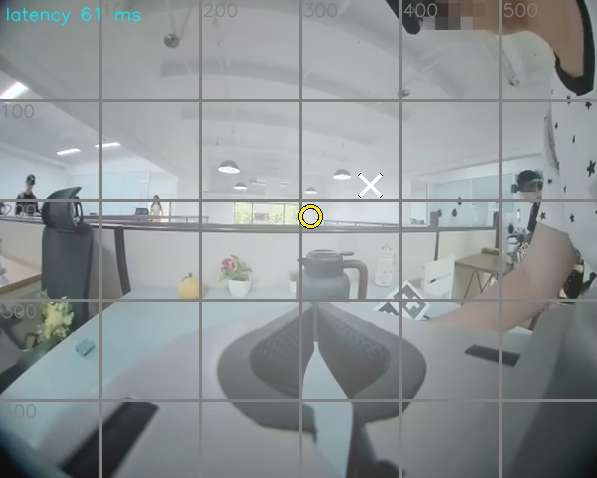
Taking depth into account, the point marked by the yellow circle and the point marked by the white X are two hundred thirty-three centimetres apart.
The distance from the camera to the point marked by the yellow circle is five hundred ninety-nine centimetres.
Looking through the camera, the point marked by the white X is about four hundred ninety-four centimetres away.
